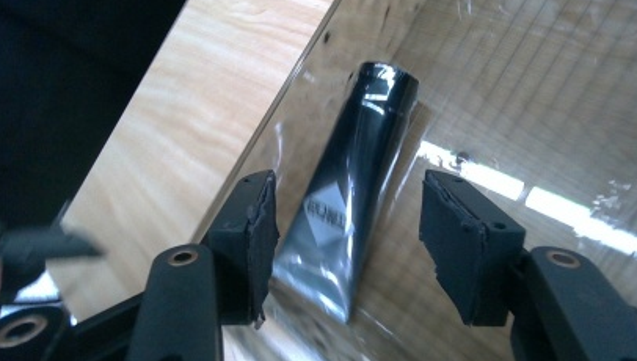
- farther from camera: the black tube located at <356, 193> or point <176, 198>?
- Farther: point <176, 198>
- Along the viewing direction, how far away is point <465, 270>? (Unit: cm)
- It's 7.7 cm away.
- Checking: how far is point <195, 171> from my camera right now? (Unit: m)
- Estimated at 0.291 m.
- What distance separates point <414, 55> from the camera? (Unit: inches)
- I'd say 8.7 in.
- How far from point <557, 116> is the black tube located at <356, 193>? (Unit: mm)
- Roughly 113 mm in a straight line.
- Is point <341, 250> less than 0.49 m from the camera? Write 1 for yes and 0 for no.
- 1
